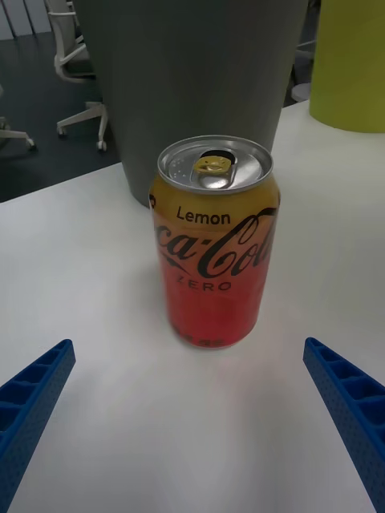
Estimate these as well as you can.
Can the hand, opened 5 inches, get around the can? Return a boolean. true
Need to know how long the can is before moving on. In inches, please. 4.9
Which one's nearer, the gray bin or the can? can
